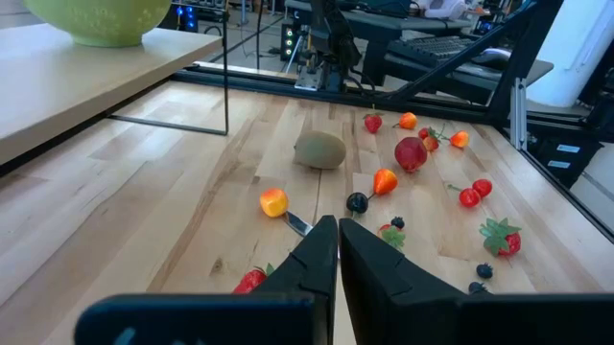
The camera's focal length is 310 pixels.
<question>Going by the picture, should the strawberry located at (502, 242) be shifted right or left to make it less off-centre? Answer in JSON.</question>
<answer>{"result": "left"}</answer>
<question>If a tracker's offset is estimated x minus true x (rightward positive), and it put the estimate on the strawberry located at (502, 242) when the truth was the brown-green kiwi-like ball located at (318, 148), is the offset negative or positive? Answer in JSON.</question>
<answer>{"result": "positive"}</answer>
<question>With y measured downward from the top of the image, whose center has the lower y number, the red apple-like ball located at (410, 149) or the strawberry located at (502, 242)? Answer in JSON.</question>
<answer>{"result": "the red apple-like ball"}</answer>
